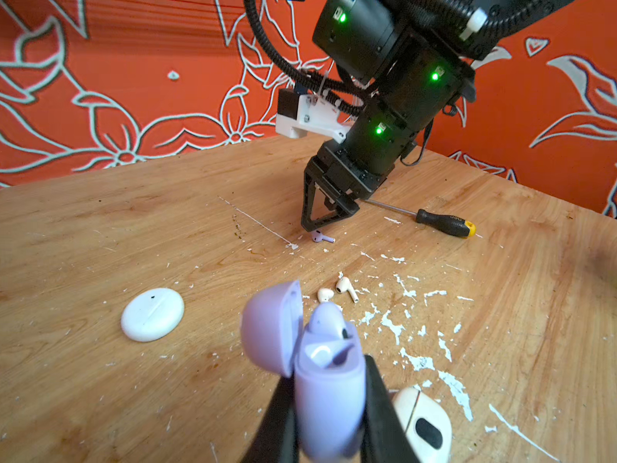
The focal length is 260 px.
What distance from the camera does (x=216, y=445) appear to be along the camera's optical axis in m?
0.193

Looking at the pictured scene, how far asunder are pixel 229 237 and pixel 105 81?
35.9 cm

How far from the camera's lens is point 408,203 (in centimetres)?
46.5

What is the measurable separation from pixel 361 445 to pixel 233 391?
7.04 inches

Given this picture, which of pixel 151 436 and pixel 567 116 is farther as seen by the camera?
pixel 567 116

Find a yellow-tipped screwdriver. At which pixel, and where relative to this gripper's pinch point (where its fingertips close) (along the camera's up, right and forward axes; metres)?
(443, 224), offset (0.058, 0.208, 0.300)

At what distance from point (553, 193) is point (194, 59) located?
86.3 centimetres

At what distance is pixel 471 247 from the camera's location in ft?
1.236

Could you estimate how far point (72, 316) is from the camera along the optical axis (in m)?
0.266

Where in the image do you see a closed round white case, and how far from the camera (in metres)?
[154, 315], 0.248 metres

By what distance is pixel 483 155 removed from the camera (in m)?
0.671

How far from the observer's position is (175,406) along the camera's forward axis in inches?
8.30

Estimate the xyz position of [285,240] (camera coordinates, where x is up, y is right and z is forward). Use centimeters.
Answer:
(-1.0, -3.0, 36.9)

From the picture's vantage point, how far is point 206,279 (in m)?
0.307

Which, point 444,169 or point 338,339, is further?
point 444,169

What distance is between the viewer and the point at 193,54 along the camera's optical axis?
52.5 cm

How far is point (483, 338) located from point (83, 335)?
38.6 cm

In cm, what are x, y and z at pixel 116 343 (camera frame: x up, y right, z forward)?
(-9.2, -17.0, 24.8)

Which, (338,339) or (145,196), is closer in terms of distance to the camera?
(338,339)

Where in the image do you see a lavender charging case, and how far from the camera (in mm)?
(329, 394), 67 mm
